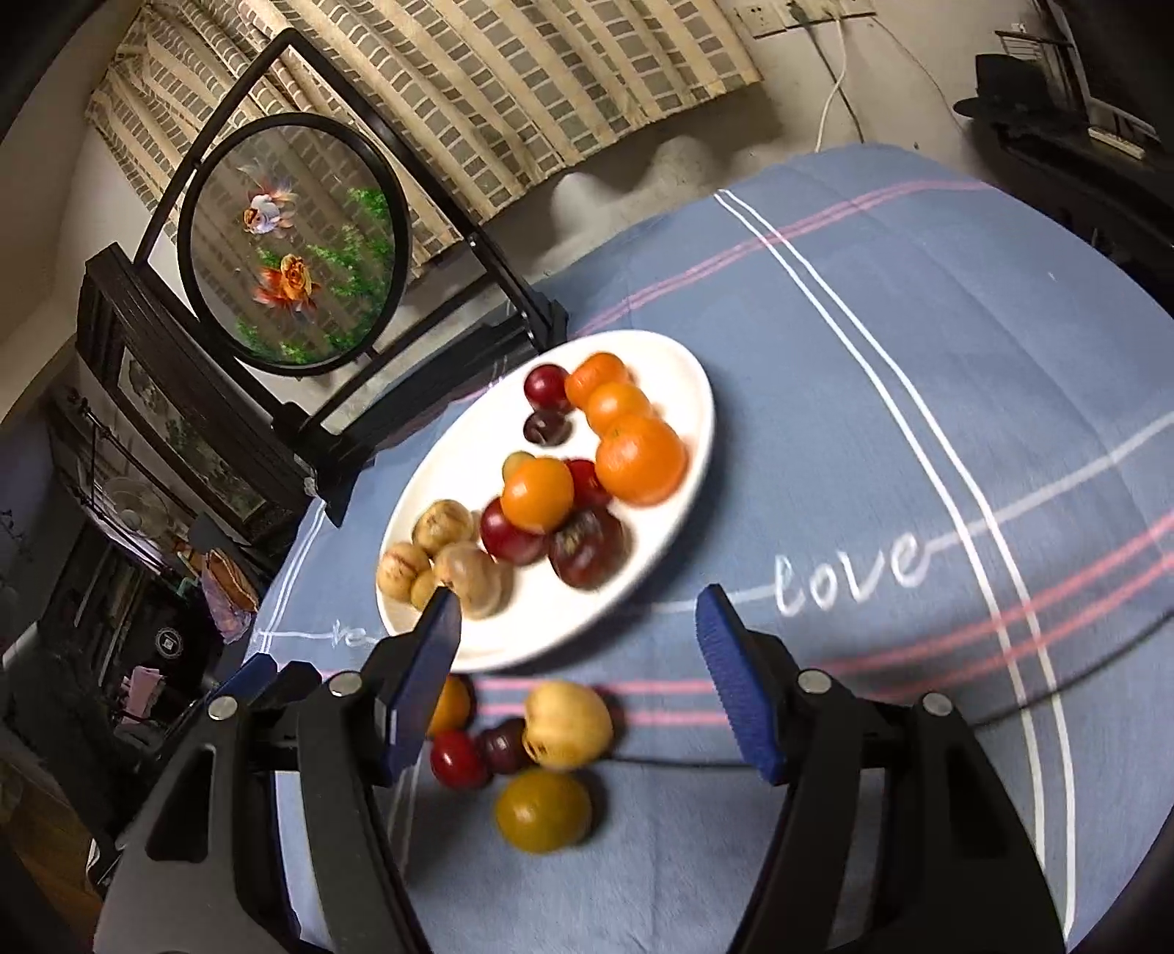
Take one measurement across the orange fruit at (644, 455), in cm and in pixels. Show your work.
True span ~ 4.3 cm
Edge pixels: (613, 494), (668, 426)
Span in pixels = sqrt((668 - 613)**2 + (494 - 426)**2) = 87 px
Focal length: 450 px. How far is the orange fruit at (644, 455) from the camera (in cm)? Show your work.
Depth = focal length * true span / span in pixels = 450 * 4.3 / 87 = 22.2 cm
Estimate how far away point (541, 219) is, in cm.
90.6
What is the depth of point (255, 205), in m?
0.29
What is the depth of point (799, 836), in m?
0.04
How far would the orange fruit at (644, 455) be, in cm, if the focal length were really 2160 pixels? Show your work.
Depth = focal length * true span / span in pixels = 2160 * 4.3 / 87 = 106.8 cm
